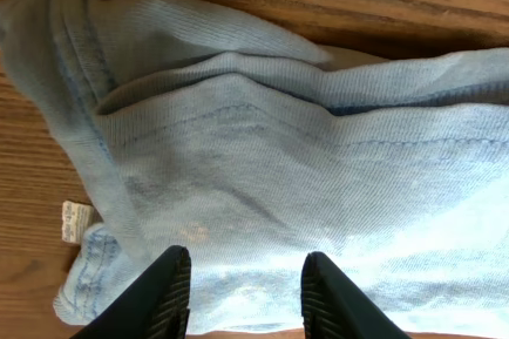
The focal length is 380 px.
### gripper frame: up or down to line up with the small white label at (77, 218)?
down

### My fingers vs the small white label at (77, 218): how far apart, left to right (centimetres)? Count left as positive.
7.0

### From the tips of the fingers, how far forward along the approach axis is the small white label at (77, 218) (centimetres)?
5.4

